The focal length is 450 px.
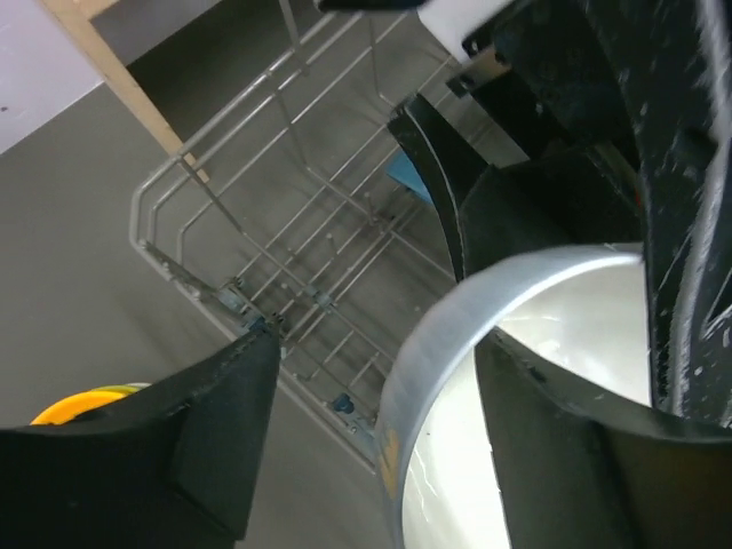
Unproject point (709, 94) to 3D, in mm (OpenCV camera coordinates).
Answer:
(67, -36, 87)

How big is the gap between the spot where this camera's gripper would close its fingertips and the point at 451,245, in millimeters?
57

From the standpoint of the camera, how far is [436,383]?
0.101m

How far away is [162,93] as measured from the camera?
0.511 m

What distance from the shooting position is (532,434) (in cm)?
9.1

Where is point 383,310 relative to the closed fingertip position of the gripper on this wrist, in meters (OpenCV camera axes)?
(0.010, 0.014, 0.270)

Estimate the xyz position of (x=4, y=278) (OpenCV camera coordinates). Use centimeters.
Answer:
(-37.5, 0.3, 45.0)

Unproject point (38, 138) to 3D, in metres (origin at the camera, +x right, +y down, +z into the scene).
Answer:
(-0.380, -0.155, 0.502)

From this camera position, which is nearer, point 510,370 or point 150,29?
point 510,370

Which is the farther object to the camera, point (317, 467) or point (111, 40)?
point (111, 40)

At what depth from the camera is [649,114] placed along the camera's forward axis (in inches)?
3.85

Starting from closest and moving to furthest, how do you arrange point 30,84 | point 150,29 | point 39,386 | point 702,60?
1. point 702,60
2. point 39,386
3. point 30,84
4. point 150,29

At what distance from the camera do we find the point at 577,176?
16.1 cm

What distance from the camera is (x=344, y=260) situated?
43.7 cm

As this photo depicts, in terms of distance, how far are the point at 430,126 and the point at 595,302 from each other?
86mm

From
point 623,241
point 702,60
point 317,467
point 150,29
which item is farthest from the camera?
point 150,29

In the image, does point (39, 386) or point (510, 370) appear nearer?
point (510, 370)

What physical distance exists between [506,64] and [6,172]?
0.570 metres

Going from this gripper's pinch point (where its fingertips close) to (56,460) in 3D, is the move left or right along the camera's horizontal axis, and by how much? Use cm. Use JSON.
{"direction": "left", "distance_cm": 3.6}

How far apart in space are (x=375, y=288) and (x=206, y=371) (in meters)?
0.328

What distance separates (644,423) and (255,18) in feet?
1.982

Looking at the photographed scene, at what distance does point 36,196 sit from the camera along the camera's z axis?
0.479 metres

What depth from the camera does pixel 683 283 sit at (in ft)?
0.327

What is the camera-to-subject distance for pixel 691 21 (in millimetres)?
84

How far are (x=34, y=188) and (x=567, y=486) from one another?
1.923 ft

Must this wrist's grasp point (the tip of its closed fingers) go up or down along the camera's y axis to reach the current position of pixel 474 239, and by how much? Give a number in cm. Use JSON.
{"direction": "up", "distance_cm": 3.3}
